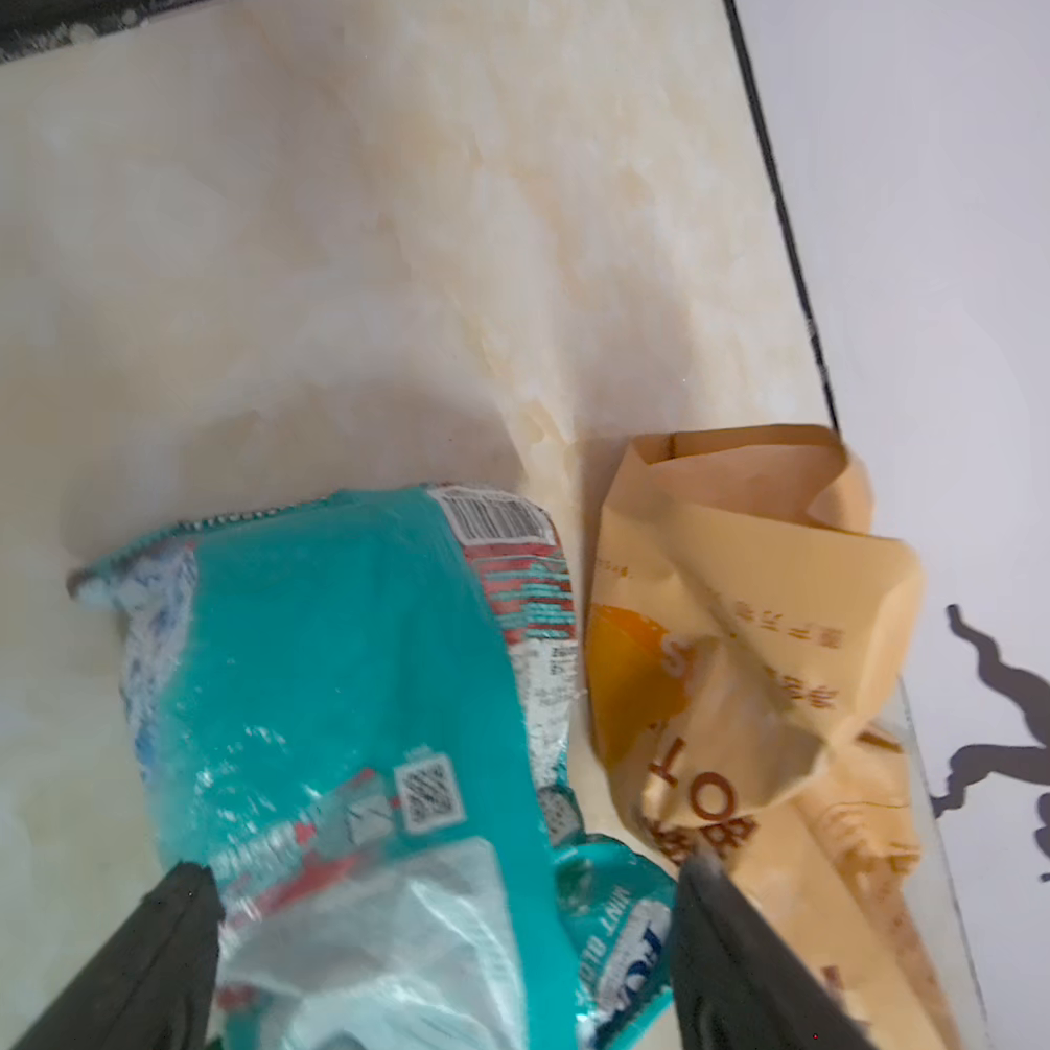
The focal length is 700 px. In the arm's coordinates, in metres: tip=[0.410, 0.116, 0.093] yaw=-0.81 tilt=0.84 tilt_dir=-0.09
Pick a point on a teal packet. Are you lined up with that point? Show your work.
Teal packet: pixel (347, 692)
Where the gripper would land, going straight down: (271, 815)
Error right in the picture ~ 0.014 m
Error up in the picture ~ 0.019 m
Picture right, in the arm's axes = (cos(yaw), sin(yaw)) = (cos(-0.81), sin(-0.81)) = (0.689, -0.724)
Picture up, in the arm's axes = (-sin(yaw), cos(yaw)) = (0.724, 0.689)
Move = error right * picture right + error up * picture up = 0.014 * (0.689, -0.724) + 0.019 * (0.724, 0.689) = (0.023, 0.003) m
New position = tip + move = (0.410, 0.116) + (0.023, 0.003) = (0.433, 0.119) m
Length of the move = sqrt(0.023**2 + 0.003**2) = 0.023 m
Lined up (within 0.02 m)? 0.023 >= 0.02, so no
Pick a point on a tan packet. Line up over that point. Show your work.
Tan packet: pixel (749, 616)
Where the gripper would land, going straight down: (271, 815)
Error right in the picture ~ 0.108 m
Error up in the picture ~ 0.029 m
Picture right, in the arm's axes = (cos(yaw), sin(yaw)) = (cos(-0.81), sin(-0.81)) = (0.689, -0.724)
Picture up, in the arm's axes = (-sin(yaw), cos(yaw)) = (0.724, 0.689)
Move = error right * picture right + error up * picture up = 0.108 * (0.689, -0.724) + 0.029 * (0.724, 0.689) = (0.095, -0.058) m
New position = tip + move = (0.410, 0.116) + (0.095, -0.058) = (0.505, 0.058) m
Length of the move = sqrt(0.095**2 + (-0.058)**2) = 0.111 m
Already lined up (within 0.02 m)? 0.111 >= 0.02, so no
